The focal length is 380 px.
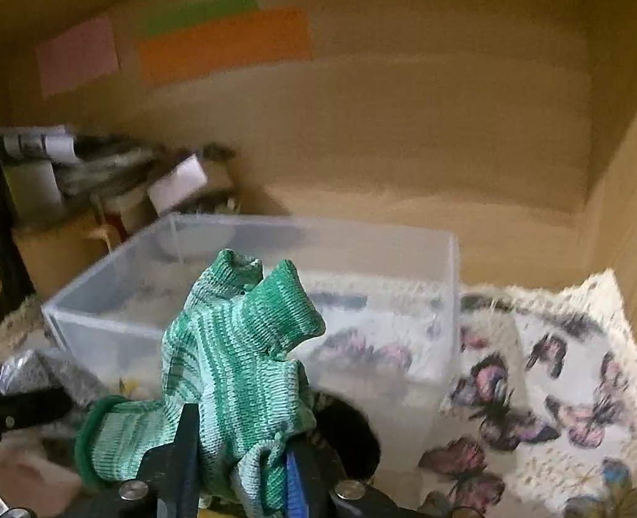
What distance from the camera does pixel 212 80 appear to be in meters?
0.400

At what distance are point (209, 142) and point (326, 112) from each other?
0.469 ft

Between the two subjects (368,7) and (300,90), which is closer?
(368,7)

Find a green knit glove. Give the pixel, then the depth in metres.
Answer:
[240, 360], 0.103 metres

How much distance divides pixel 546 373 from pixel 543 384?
13mm

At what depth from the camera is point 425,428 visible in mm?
163

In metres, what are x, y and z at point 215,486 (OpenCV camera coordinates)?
(-0.026, 0.062, 0.089)

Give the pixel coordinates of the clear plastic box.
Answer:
(445, 284)

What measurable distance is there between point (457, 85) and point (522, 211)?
15.5 cm

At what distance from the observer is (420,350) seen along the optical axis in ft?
0.891

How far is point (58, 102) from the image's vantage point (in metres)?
0.424

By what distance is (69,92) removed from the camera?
1.365 feet

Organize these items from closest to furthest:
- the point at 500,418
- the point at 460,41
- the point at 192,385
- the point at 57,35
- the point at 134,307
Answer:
the point at 192,385 → the point at 500,418 → the point at 134,307 → the point at 460,41 → the point at 57,35

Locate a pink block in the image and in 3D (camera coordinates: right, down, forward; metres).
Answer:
(28, 472), at (-0.137, 0.100, 0.125)

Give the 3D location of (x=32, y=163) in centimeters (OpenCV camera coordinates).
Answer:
(-30.4, -12.2, 33.2)

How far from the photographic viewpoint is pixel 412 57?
0.357m

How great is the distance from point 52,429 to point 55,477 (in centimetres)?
2.7

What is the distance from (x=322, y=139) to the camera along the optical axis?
16.38 inches

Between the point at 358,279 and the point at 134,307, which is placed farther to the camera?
the point at 358,279

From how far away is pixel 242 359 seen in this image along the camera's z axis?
0.339 ft
